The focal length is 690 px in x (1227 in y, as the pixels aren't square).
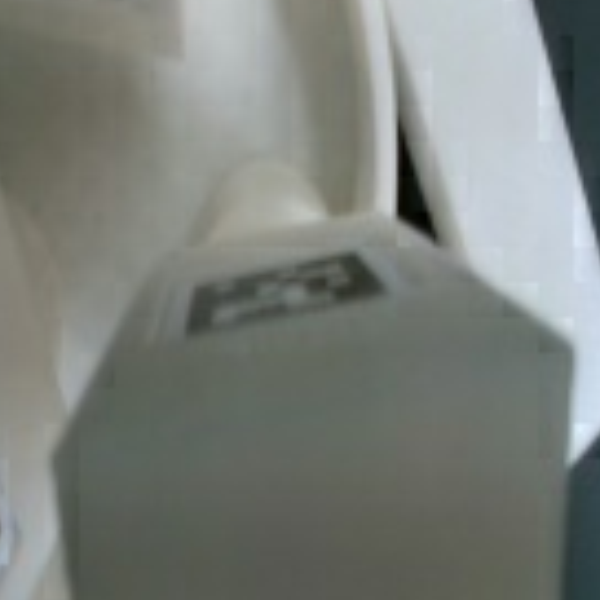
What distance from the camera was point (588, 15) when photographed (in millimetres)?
154

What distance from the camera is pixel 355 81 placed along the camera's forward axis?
5.04 inches

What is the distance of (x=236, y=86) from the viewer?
0.466ft

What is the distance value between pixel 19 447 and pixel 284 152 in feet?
0.200

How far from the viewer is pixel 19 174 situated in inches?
5.55

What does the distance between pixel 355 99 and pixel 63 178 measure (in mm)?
60

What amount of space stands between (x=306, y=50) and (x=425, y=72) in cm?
2.7

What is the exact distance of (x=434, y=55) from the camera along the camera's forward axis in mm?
122

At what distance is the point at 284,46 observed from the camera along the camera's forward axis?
0.459 ft

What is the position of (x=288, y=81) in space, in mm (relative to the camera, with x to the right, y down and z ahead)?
(-2, -25, 141)

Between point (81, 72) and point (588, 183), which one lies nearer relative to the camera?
point (81, 72)

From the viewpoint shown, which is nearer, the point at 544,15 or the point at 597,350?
the point at 597,350

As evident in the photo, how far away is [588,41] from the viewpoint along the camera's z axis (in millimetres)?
155

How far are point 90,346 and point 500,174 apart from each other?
85 mm

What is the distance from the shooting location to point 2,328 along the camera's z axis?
0.116 meters

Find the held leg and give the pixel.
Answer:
(337, 566)

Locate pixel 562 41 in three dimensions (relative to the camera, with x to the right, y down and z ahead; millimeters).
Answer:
(56, -31, 155)
